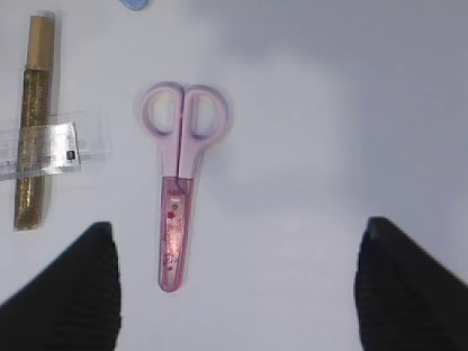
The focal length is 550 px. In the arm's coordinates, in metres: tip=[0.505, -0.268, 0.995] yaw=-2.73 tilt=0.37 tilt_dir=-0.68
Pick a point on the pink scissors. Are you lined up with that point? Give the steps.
Pink scissors: pixel (179, 186)
Going straight down, the gripper lands at: (287, 127)
Offset right in the image ≈ -0.064 m
Offset up in the image ≈ -0.036 m
Image right, in the arm's axes = (cos(yaw), sin(yaw)) = (cos(-2.73), sin(-2.73)) = (-0.916, -0.400)
Image up, in the arm's axes = (-sin(yaw), cos(yaw)) = (0.400, -0.916)
Move = offset right * image right + offset up * image up = -0.064 * (-0.916, -0.400) + (-0.036) * (0.400, -0.916) = (0.044, 0.059) m
Target = tip + move = (0.505, -0.268) + (0.044, 0.059) = (0.549, -0.209) m
Distance to move = sqrt(0.044^2 + 0.059^2) = 0.074 m
Lined up (within 0.02 m)? 0.074 >= 0.02, so no
